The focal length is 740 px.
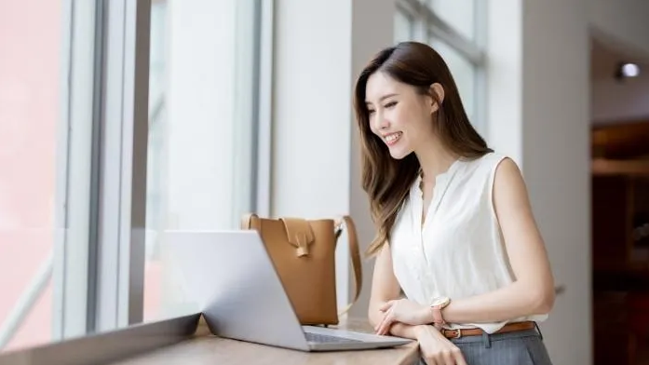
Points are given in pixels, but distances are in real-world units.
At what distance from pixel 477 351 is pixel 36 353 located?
2.57 ft

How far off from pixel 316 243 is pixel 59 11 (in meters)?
0.68

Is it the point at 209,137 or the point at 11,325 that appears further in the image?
the point at 209,137

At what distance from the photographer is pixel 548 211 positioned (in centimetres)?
390

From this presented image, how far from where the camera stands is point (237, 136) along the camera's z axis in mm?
2063

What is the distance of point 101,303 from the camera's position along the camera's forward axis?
1.39 m

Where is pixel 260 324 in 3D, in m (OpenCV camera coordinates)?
(-0.11, 0.24, 1.27)

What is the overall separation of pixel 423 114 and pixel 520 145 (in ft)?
7.54

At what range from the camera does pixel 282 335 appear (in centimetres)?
125

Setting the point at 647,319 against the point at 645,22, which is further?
the point at 647,319

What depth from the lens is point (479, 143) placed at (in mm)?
1509

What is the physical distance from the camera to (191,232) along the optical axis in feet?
4.20

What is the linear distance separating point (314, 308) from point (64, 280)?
0.49m

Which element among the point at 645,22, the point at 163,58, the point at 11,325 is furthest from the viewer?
the point at 645,22

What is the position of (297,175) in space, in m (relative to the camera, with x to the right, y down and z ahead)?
(-0.07, -0.02, 2.01)

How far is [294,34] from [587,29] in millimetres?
2980

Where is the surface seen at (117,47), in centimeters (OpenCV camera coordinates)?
(-39, -25, 140)

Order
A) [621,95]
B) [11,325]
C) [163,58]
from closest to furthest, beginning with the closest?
[11,325], [163,58], [621,95]

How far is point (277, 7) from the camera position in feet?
6.80

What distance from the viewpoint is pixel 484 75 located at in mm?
3800

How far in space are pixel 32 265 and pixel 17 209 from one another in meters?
0.11

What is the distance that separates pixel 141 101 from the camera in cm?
139

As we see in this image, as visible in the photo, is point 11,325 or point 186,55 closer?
point 11,325
